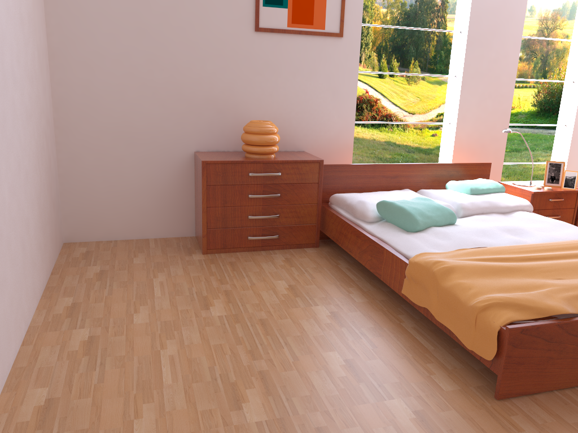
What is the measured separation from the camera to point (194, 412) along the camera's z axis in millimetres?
1725

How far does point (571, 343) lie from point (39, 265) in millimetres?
2453

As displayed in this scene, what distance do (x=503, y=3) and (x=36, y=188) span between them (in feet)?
11.7

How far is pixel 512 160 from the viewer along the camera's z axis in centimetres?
631

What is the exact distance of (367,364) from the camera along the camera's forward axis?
2.06 metres

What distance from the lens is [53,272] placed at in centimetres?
290

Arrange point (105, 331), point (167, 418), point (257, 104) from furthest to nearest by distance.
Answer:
point (257, 104) > point (105, 331) > point (167, 418)

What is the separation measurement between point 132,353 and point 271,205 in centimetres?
151

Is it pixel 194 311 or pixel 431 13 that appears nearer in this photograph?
pixel 194 311

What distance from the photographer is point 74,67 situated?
3.15 meters

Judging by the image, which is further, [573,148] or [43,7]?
[573,148]

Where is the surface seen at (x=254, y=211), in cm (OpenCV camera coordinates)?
(-23, -3, 331)

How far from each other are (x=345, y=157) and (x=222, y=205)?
112 centimetres

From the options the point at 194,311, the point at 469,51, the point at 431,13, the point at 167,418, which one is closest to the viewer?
the point at 167,418

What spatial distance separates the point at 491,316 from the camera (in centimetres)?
188

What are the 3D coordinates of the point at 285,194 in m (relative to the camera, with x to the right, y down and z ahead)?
(-0.02, -0.15, 3.34)

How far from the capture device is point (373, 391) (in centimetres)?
188

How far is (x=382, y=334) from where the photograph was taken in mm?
2322

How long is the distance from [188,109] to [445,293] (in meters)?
2.14

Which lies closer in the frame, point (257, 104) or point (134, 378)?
point (134, 378)

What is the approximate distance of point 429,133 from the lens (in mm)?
6210

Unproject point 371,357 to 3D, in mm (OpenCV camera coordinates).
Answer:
(348, 597, 2120)

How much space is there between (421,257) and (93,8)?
2.47 meters
